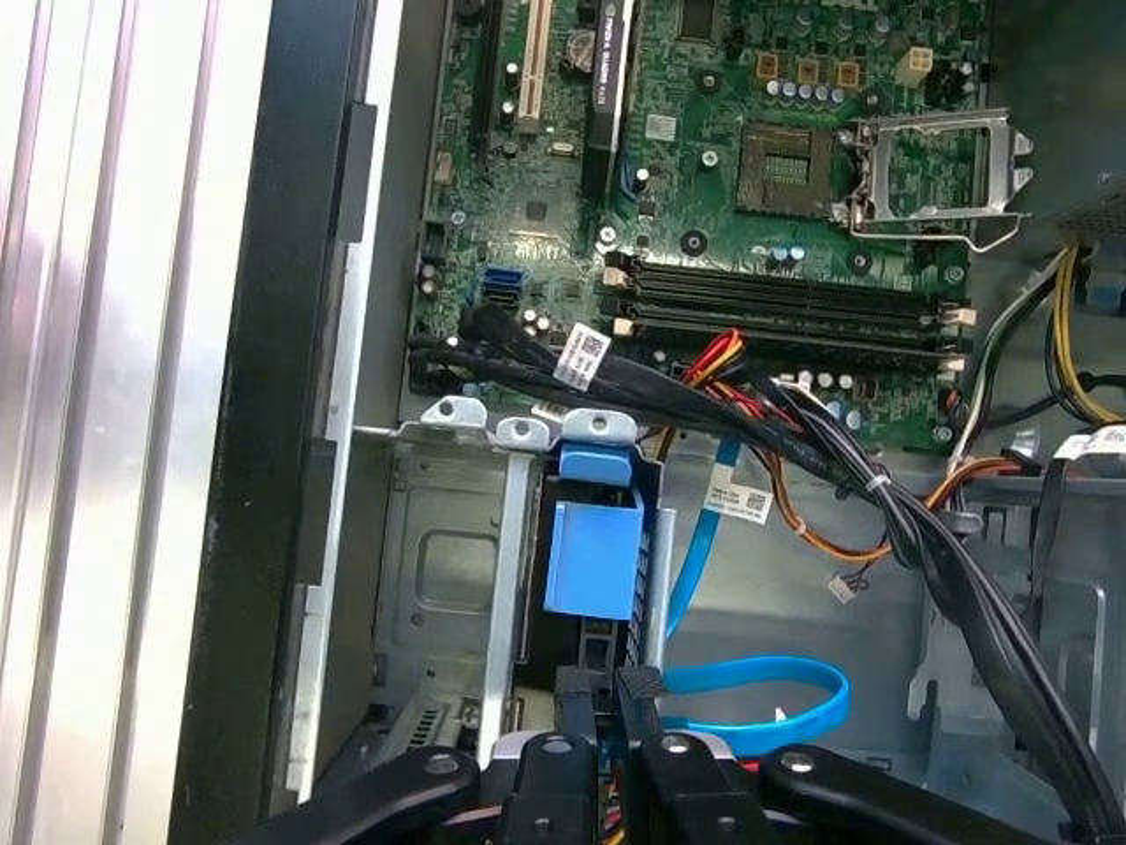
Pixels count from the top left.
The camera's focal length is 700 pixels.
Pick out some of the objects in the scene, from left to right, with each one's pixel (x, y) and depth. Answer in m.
blue plastic drive caddy: [595, 550]; 0.164 m
green motherboard: [660, 176]; 0.312 m
blue flat cable: [690, 574]; 0.264 m
metal CPU socket bracket: [875, 141]; 0.309 m
black cable bundle: [1009, 661]; 0.201 m

